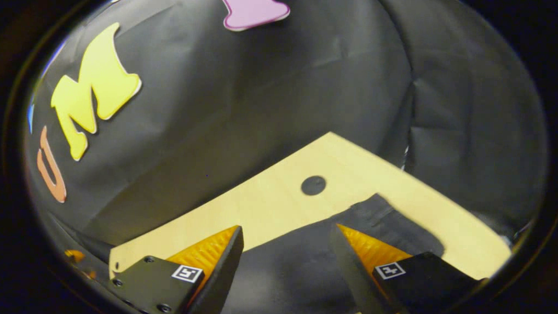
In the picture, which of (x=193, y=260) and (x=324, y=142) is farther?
(x=324, y=142)

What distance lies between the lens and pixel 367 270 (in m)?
0.069

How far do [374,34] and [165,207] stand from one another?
2.933 ft

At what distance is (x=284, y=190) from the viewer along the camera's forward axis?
383 millimetres

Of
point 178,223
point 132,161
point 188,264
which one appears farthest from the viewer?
point 178,223

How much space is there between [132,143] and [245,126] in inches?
11.49

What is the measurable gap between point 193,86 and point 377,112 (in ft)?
1.764

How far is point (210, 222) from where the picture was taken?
391mm

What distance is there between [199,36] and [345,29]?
15.25 inches

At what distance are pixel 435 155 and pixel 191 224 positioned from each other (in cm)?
94.8

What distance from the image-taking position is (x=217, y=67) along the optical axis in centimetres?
32.5

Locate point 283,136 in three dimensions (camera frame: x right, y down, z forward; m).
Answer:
(0.012, -0.065, 0.487)

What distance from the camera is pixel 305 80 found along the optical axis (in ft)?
1.384

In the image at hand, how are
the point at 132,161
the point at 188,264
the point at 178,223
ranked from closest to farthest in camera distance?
the point at 188,264, the point at 132,161, the point at 178,223

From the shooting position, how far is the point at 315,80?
16.86 inches

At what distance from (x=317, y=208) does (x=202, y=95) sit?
35.1cm

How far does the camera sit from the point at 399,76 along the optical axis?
45.8 cm

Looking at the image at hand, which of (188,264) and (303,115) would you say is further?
(303,115)

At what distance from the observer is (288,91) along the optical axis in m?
0.427

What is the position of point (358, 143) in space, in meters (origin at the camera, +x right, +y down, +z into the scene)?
(0.260, -0.049, 0.542)

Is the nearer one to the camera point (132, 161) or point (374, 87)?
point (132, 161)

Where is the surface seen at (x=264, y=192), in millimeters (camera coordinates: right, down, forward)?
(-35, 94, 406)

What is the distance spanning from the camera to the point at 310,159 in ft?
1.439
